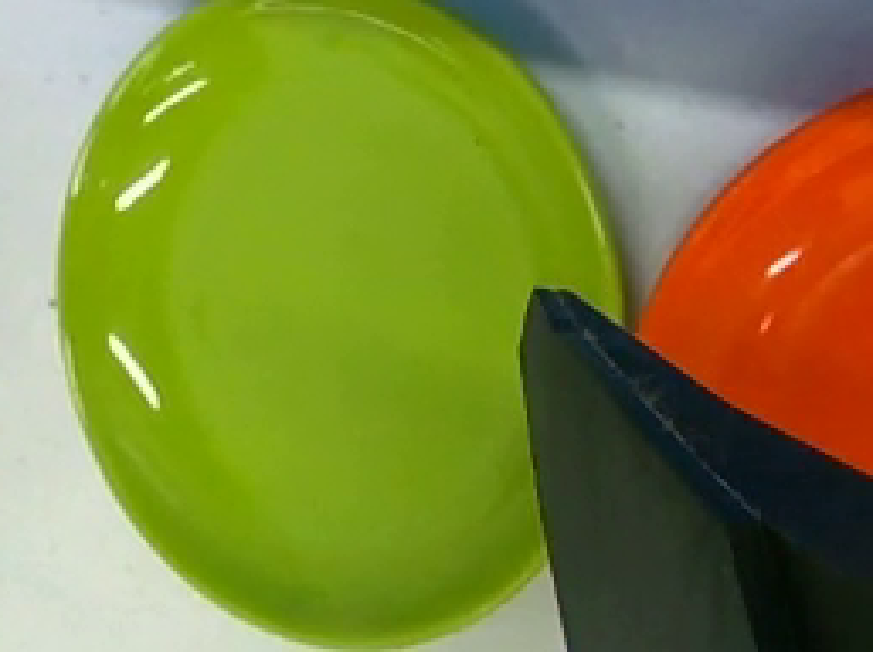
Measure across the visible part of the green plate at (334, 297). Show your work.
Physical size ≈ 15.1 cm
Opposite edges: (228, 610), (429, 0)
Size in the image = √((429 − 228)² + (610 − 0)²) = 642 px
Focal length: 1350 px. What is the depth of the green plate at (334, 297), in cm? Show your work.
Distance = focal length × physical size / size in the image = 1350 × 15.1 / 642 = 31.8 cm
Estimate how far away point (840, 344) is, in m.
0.243
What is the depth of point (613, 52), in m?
0.276
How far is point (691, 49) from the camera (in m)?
0.267
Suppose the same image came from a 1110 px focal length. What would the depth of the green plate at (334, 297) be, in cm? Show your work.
Distance = focal length × physical size / size in the image = 1110 × 15.1 / 642 = 26.1 cm
